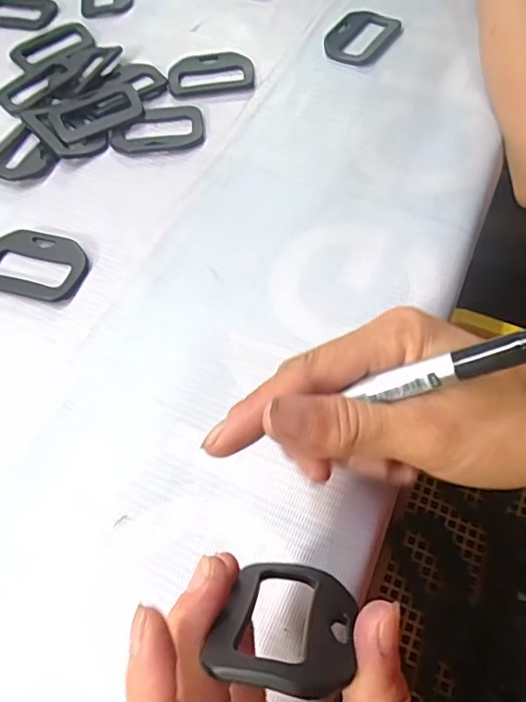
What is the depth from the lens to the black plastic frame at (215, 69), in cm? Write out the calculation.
Edges: (168, 78), (254, 70)
Physical span parallel to the image plane ≈ 6.2 cm
Span in the image = √((254 − 168)² + (78 − 70)²) = 86 px
Focal length ≈ 530 px
Distance from the camera = focal length × physical span ÷ span in the image = 530 × 6.2 ÷ 86 = 38.2 cm
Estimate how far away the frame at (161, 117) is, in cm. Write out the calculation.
Edges: (110, 134), (204, 126)
Physical span parallel to the image plane ≈ 6.3 cm
Span in the image = √((204 − 110)² + (134 − 126)²) = 94 px
Distance from the camera = focal length × physical span ÷ span in the image = 530 × 6.3 ÷ 94 = 35.5 cm
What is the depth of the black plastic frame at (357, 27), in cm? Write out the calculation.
Edges: (324, 37), (398, 37)
Physical span parallel to the image plane ≈ 5.5 cm
Span in the image = 398 − 324 = 74 px
Distance from the camera = focal length × physical span ÷ span in the image = 530 × 5.5 ÷ 74 = 39.4 cm
